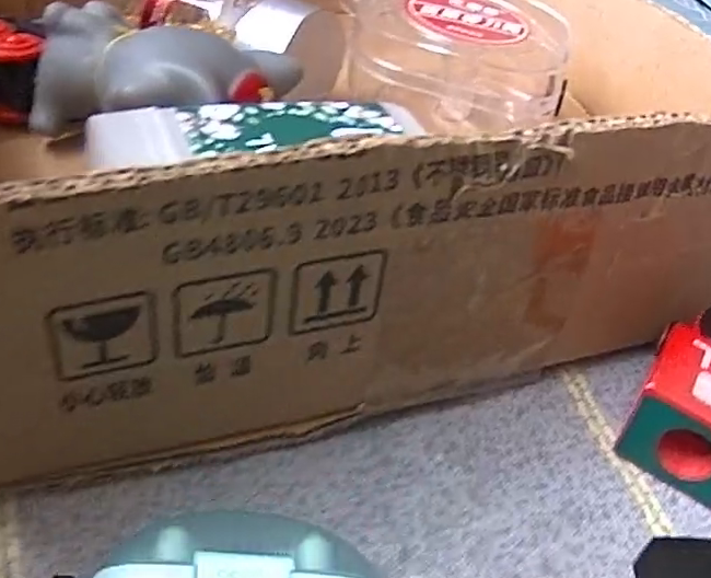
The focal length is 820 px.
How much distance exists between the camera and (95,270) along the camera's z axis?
0.14m

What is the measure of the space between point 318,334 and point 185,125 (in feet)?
0.20

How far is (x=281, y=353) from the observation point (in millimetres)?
173

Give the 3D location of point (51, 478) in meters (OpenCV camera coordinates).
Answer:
(-0.067, 0.041, 0.168)

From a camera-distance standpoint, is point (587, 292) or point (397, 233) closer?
point (397, 233)

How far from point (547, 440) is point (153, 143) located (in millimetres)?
123

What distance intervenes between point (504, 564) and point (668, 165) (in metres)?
0.10

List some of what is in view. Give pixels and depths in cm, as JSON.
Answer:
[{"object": "brown cardboard box", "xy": [360, 279], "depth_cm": 16.8}]

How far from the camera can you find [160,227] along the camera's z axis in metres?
0.14

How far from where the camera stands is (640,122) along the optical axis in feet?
0.57

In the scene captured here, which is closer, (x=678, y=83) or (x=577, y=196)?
(x=577, y=196)

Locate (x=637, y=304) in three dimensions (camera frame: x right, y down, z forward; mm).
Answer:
(78, 3, 216)

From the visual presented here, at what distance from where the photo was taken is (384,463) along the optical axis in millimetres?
193

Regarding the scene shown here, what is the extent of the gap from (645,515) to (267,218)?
122 millimetres

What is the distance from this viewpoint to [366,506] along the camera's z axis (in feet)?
0.60

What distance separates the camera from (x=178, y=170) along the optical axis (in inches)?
5.36

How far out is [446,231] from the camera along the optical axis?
170 millimetres

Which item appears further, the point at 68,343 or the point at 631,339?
the point at 631,339
